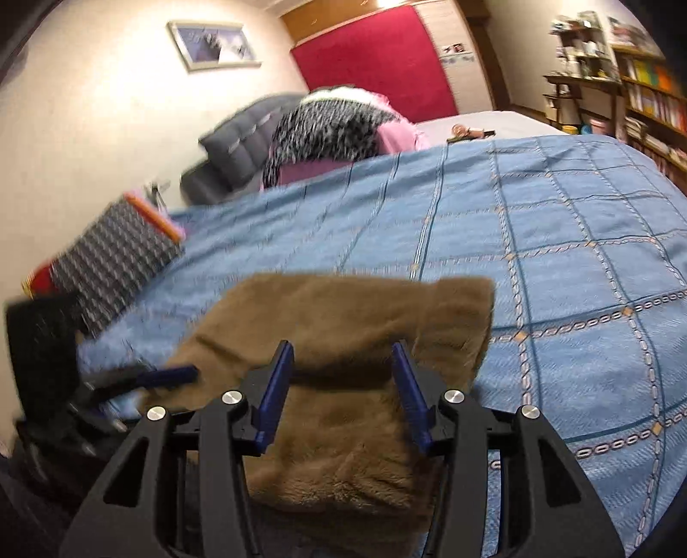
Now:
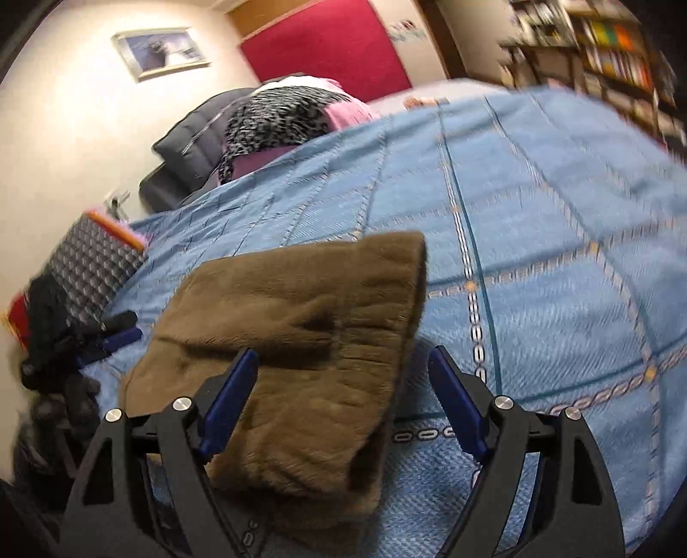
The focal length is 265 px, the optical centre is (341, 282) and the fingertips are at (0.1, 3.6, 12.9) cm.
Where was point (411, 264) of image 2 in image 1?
[482, 312]
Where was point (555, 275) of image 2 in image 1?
[593, 334]
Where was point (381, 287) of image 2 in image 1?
[453, 329]
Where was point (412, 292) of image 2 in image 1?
[480, 339]
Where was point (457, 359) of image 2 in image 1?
[509, 402]
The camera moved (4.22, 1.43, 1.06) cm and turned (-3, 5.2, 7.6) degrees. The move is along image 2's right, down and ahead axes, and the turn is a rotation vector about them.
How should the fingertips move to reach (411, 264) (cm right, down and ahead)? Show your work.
Match in image 1: (482, 312)
Lens distortion: too large to triangulate
Estimated depth ≈ 14.8 cm
Right of the camera ≈ 4.1 cm
Down from the camera ≈ -1.0 cm
Offset = (right, down, depth) - fingertips = (4.1, -1.0, 14.8) - (0.1, 3.6, 12.9) = (4.0, -4.6, 1.9) cm
Is that point where the fingertips would close? no
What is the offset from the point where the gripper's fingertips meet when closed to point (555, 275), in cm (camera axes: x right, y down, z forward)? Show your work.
Match in image 1: (593, 334)
Lens distortion: too large to triangulate
Estimated depth ≈ 16.4 cm
Right of the camera ≈ 17.5 cm
Down from the camera ≈ -0.5 cm
Offset = (right, down, depth) - fingertips = (17.5, -0.5, 16.4) - (0.1, 3.6, 12.9) = (17.4, -4.1, 3.5) cm
Is that point where the fingertips would close? no
